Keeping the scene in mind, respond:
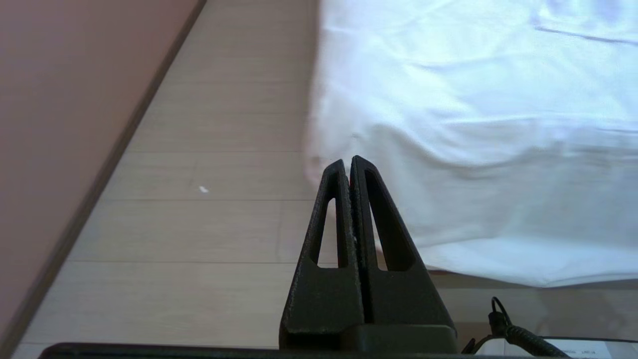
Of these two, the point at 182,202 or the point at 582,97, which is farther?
the point at 182,202

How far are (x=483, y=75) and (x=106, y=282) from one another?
0.907m

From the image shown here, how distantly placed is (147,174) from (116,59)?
0.399 meters

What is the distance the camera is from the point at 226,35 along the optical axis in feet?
4.991

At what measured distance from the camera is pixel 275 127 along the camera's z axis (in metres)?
1.117

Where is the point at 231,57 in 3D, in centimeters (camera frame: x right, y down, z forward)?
(-39.3, -55.3, 140.3)

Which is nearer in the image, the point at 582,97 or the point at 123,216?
the point at 582,97

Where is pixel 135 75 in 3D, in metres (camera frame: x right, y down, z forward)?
(-0.657, -0.388, 1.132)

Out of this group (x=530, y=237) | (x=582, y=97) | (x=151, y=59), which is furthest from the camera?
(x=151, y=59)

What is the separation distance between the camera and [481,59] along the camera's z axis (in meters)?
0.368

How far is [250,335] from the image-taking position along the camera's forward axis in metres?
0.709

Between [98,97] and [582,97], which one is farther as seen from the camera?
[98,97]

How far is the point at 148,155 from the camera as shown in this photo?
1048 mm

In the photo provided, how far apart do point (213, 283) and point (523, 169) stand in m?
0.692

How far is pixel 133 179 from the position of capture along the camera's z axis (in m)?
0.987

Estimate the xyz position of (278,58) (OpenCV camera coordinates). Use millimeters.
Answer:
(-184, -544, 1387)

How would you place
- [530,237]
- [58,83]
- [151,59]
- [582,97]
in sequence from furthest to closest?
[151,59], [58,83], [530,237], [582,97]

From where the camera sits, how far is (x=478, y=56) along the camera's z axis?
371 mm

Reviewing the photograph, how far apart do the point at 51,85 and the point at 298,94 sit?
73.5 cm

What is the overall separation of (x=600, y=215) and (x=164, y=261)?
2.873ft

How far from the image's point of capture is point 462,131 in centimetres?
35.5

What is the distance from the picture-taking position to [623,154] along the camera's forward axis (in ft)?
1.142

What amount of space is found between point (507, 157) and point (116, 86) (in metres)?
1.142
